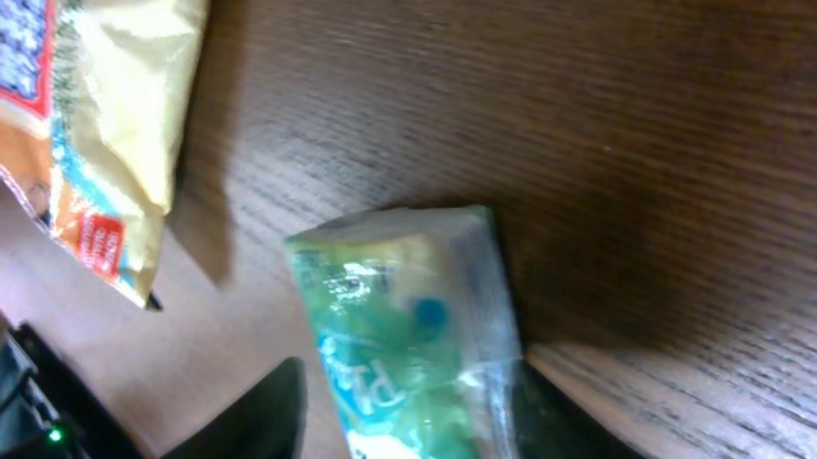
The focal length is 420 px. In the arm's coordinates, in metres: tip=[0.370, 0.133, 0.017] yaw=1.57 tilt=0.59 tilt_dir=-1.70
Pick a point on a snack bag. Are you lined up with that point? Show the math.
Snack bag: at (398, 268)
Going straight down, the gripper lands at: (403, 379)
Offset right in the picture ≈ 0.001 m
Offset up in the picture ≈ 0.030 m
Picture right, in the arm's axes = (cos(yaw), sin(yaw)) = (cos(1.57), sin(1.57)) = (0.001, 1.000)
Picture up, in the arm's axes = (-sin(yaw), cos(yaw)) = (-1.000, 0.001)
Move = offset right × picture right + offset up × picture up = 0.001 × (0.001, 1.000) + 0.030 × (-1.000, 0.001) = (-0.030, 0.001) m
Goal = tip + move = (0.370, 0.133) + (-0.030, 0.001) = (0.340, 0.134) m
Length of the move = √((-0.030)² + 0.001²) = 0.030 m
Lined up (within 0.02 m)? 0.030 ≥ 0.02, so no
